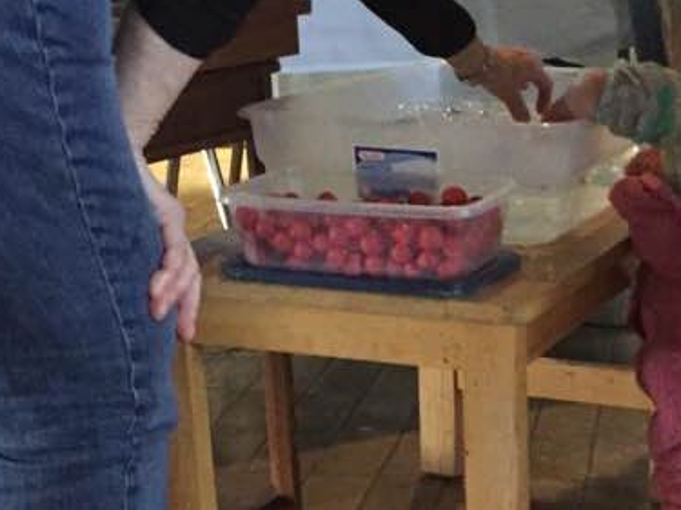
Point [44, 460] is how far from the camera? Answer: 154.7 centimetres
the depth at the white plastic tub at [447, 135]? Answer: 227.0 centimetres
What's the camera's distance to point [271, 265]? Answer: 202.0 centimetres
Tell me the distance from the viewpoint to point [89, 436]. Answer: 155.3 centimetres
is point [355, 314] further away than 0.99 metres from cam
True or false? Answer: true
